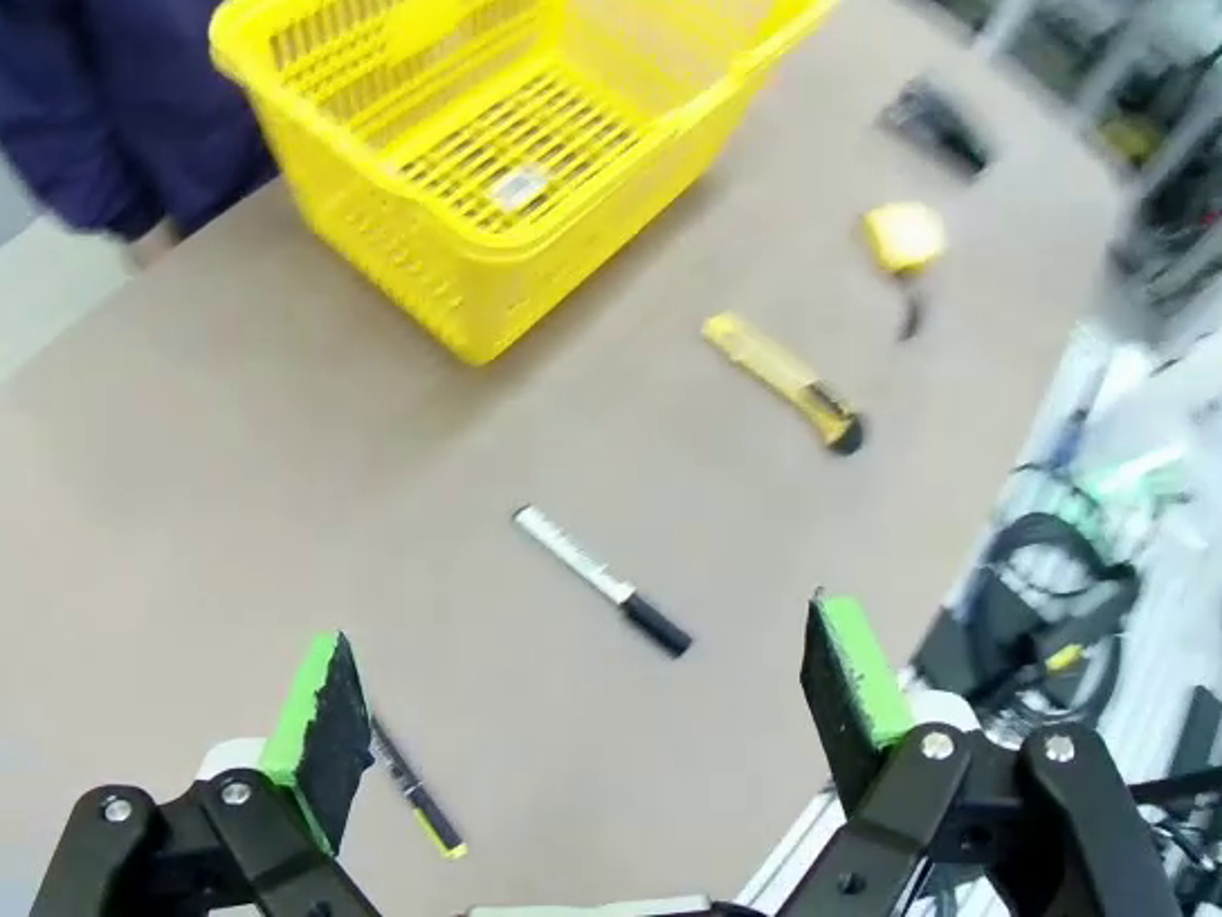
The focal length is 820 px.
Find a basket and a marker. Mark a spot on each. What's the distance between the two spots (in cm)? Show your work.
Basket: at (520, 88), depth: about 68.3 cm
Marker: at (603, 583), depth: about 49.5 cm
Gap across the image: about 38.6 cm
Depth gap = 68.3 - 49.5 = 18.8 cm
Straight-line distance = sqrt(gap across the image^2 + depth gap^2) = sqrt(38.6^2 + 18.8^2) = 42.9 cm
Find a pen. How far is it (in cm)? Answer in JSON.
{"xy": [425, 799], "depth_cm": 42.0}
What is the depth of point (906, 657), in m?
0.49
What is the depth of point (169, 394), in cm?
52.6
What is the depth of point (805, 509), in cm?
53.7
